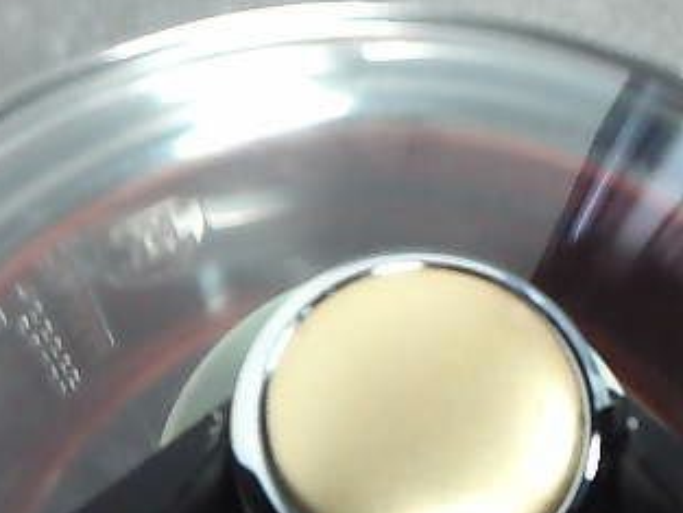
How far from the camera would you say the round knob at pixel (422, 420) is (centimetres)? 12.0 cm
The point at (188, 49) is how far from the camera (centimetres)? 22.6 cm
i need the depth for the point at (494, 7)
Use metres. 0.421 m
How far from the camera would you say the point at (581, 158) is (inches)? 8.9 in
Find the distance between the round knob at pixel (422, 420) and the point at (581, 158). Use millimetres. 123 mm
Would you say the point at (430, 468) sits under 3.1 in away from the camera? No
